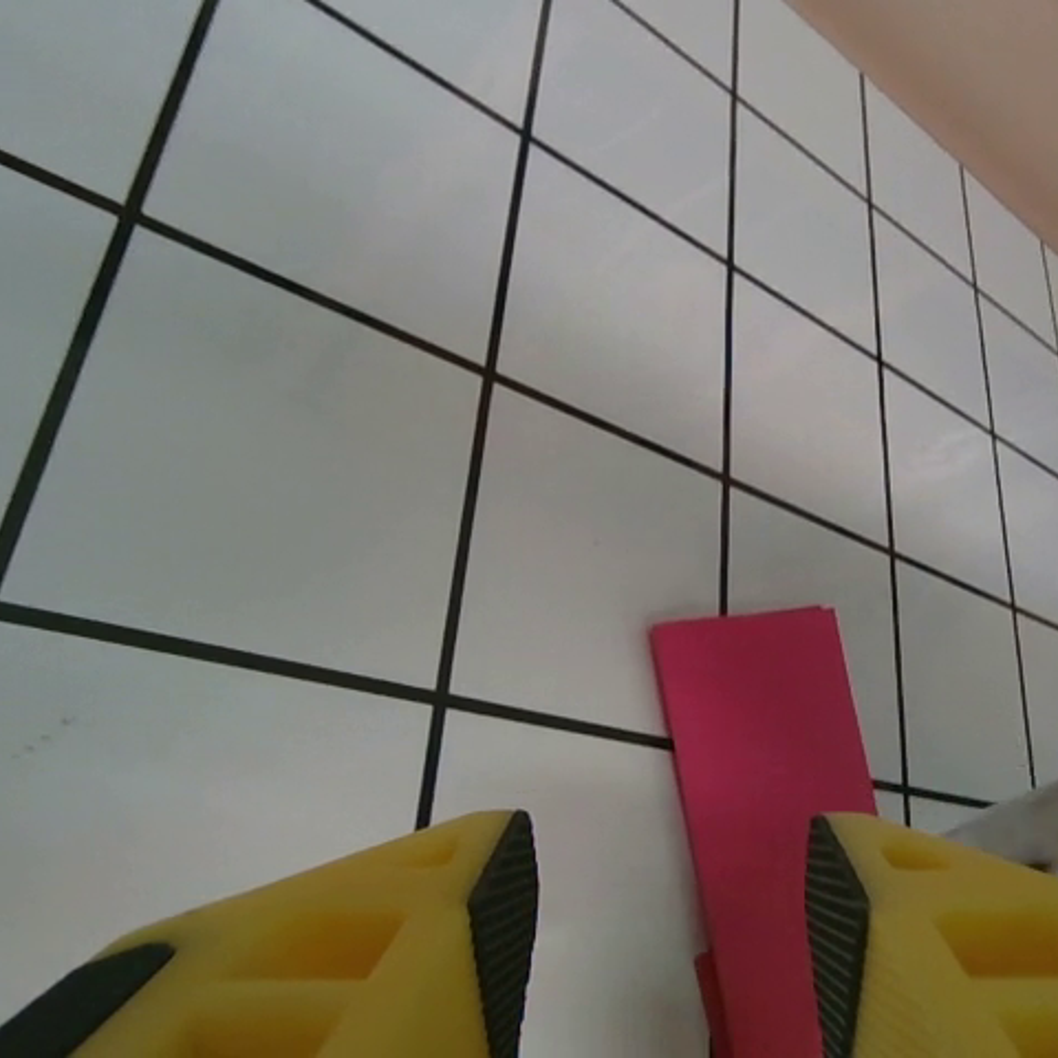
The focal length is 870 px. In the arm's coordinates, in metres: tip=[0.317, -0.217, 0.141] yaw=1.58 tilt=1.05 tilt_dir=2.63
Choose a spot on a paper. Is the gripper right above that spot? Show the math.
Paper: pixel (763, 748)
Where the gripper would land: (257, 869)
Error right in the image ≈ 0.157 m
Error up in the image ≈ 0.043 m
Image right, in the arm's axes = (cos(yaw), sin(yaw)) = (cos(1.58), sin(1.58)) = (-0.009, 1.000)
Image up, in the arm's axes = (-sin(yaw), cos(yaw)) = (-1.000, -0.009)
Move = error right × image right + error up × image up = 0.157 × (-0.009, 1.000) + 0.043 × (-1.000, -0.009) = (-0.044, 0.157) m
Goal = tip + move = (0.317, -0.217) + (-0.044, 0.157) = (0.273, -0.060) m
Length of the move = √((-0.044)² + 0.157²) = 0.163 m
Lined up (within 0.02 m)? 0.163 ≥ 0.02, so no
